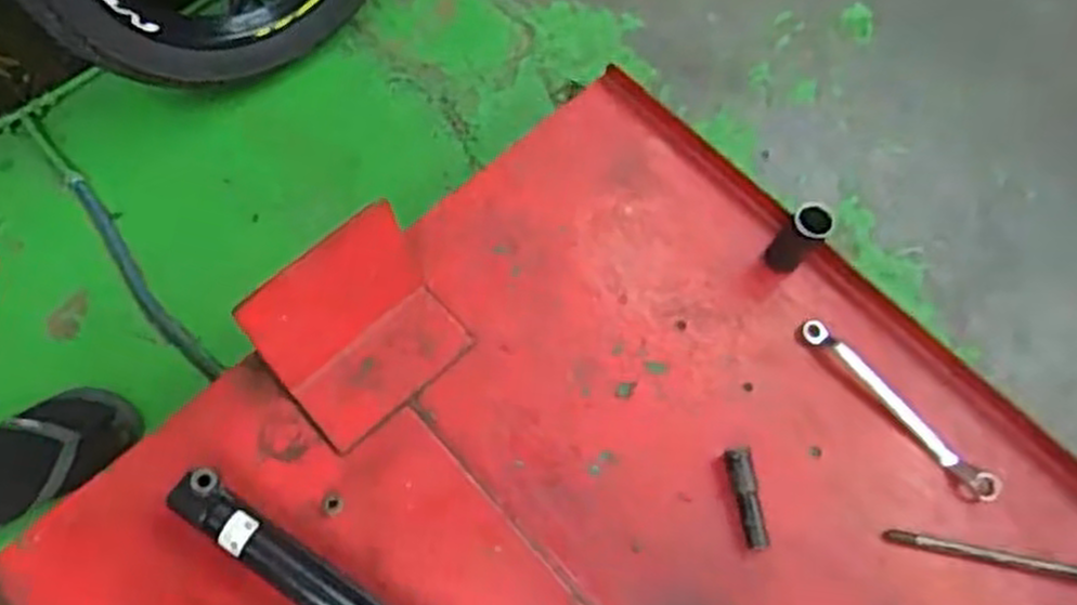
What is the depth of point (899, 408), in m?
0.72
